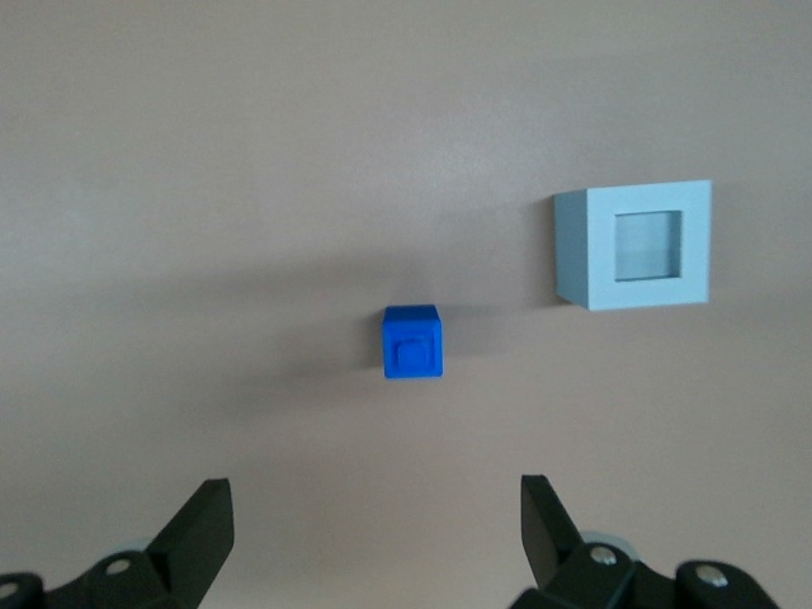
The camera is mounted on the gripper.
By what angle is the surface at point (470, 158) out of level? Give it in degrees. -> 0
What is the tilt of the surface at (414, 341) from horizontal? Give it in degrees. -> 14
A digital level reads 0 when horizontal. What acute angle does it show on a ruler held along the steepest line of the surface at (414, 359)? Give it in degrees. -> 6
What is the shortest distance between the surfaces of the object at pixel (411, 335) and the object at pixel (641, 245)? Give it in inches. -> 4.1
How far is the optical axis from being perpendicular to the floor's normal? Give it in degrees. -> 81
